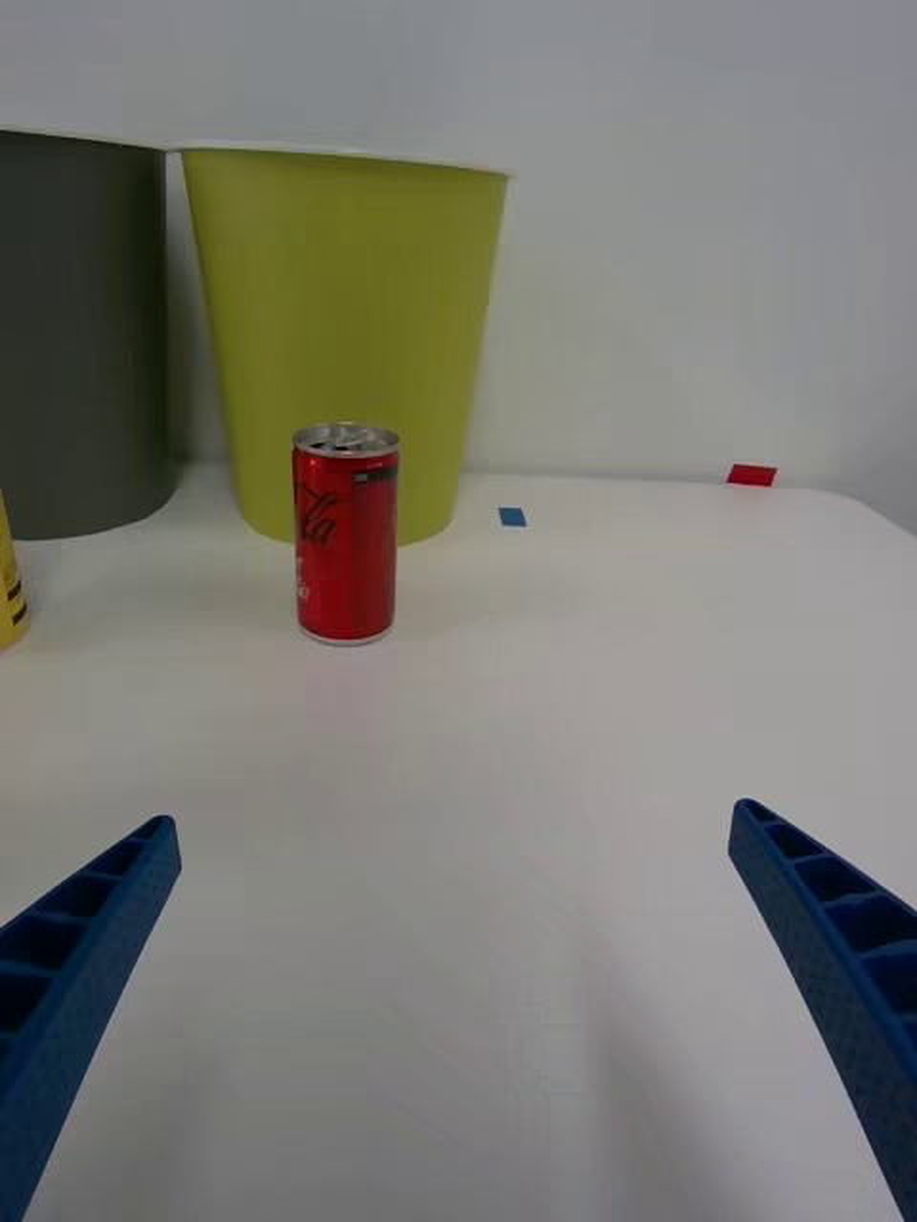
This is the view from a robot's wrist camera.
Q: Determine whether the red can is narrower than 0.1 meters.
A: yep
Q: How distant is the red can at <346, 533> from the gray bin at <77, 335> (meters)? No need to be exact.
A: 0.23 meters
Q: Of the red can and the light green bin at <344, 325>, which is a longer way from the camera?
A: the light green bin
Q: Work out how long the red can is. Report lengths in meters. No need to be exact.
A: 0.11 meters
